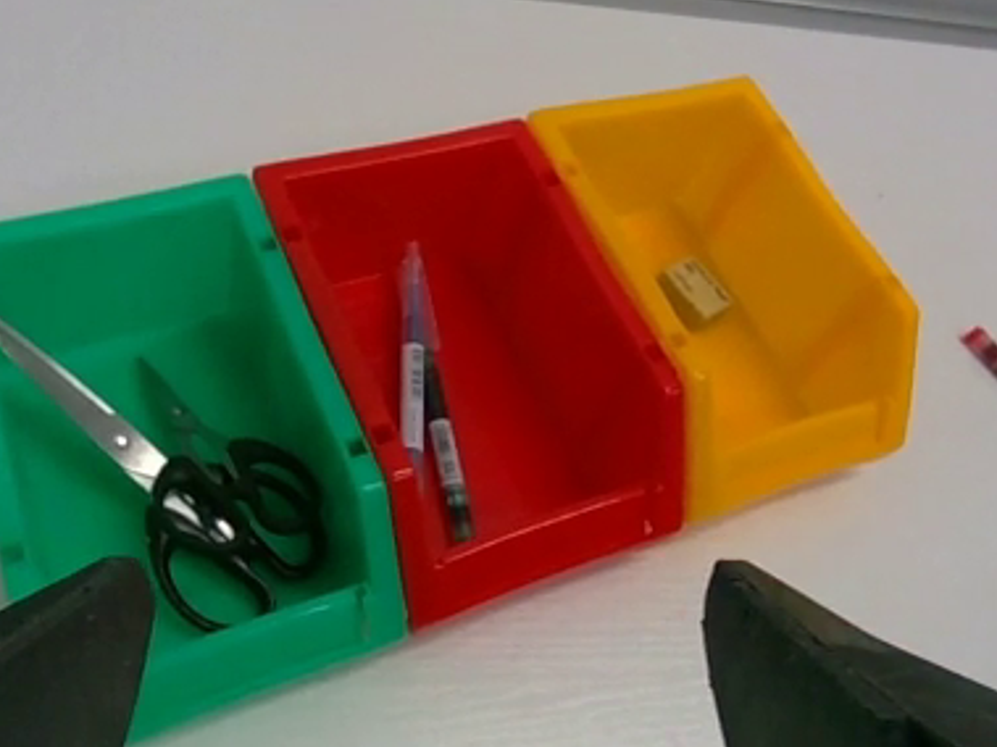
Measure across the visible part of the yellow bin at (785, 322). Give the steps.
Real size ≈ 17.7 cm
Edges: (672, 92), (827, 472)
Apparent size = √((827 - 672)² + (472 - 92)²) = 410 px
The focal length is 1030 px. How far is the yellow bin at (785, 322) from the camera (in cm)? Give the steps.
Depth = focal length × real size / apparent size = 1030 × 17.7 / 410 = 44.5 cm
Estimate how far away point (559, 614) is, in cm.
40.9
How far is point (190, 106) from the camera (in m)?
0.488
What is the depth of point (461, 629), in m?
0.398
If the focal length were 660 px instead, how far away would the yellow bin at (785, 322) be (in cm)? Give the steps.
Depth = focal length × real size / apparent size = 660 × 17.7 / 410 = 28.5 cm
